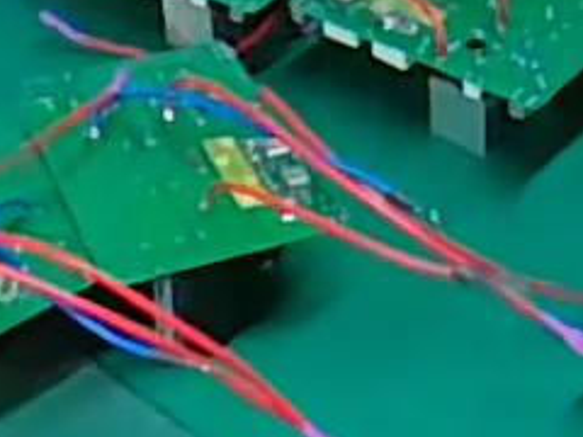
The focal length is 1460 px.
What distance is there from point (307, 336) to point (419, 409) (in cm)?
5.8

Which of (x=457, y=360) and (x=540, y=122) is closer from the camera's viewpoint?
(x=457, y=360)

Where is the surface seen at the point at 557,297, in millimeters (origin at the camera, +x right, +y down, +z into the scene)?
(110, 33, 603)

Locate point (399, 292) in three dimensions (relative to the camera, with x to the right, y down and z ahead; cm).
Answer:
(4.6, 3.2, 62.5)

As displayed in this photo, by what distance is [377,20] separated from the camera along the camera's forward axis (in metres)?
0.742

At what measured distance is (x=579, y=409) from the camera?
61.1 cm

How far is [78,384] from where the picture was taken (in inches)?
25.24

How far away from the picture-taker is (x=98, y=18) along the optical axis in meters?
0.847

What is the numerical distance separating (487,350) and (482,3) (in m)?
0.209

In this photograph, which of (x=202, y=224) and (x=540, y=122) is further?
(x=540, y=122)

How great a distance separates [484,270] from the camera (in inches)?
24.38

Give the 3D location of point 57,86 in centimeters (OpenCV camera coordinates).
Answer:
(-11.1, -6.3, 69.8)

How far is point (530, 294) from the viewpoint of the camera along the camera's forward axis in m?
0.611

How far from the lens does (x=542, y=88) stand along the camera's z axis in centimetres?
69.0

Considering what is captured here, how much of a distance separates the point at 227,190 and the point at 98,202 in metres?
0.056

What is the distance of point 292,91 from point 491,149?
0.125 m

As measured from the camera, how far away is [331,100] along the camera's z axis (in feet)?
2.596

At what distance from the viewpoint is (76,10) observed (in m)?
0.852

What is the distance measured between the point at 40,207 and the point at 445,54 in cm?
21.2

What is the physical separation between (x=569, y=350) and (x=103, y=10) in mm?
374

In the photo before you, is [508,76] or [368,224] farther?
[508,76]
